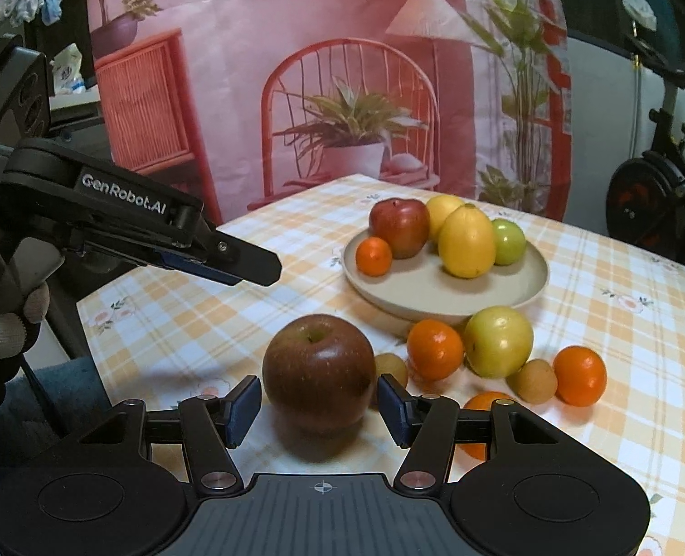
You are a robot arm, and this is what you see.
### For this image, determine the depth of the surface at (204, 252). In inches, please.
5.6 in

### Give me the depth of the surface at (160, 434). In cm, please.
7.7 cm

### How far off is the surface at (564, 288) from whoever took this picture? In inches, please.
11.1 in

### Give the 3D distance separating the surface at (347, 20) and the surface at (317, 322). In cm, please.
71.9 cm

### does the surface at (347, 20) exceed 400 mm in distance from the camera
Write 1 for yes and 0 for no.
1

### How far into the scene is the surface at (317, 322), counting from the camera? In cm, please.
14.0 cm

